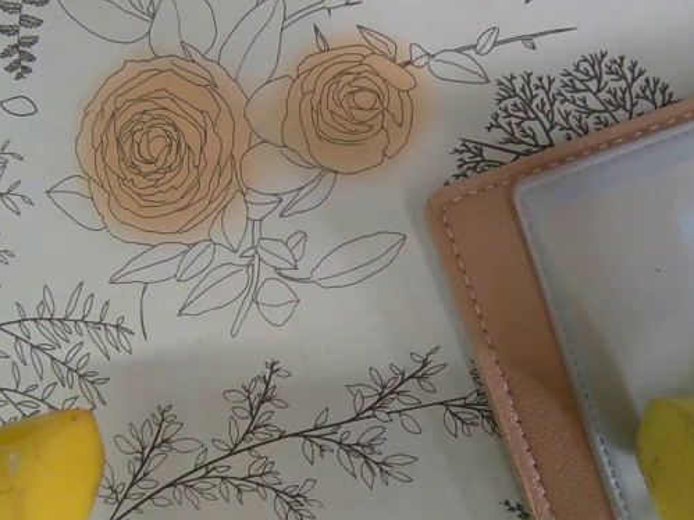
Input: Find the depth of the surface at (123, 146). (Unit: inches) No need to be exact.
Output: 5 in
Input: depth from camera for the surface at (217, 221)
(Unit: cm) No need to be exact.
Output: 11 cm
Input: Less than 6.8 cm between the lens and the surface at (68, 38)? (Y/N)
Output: N
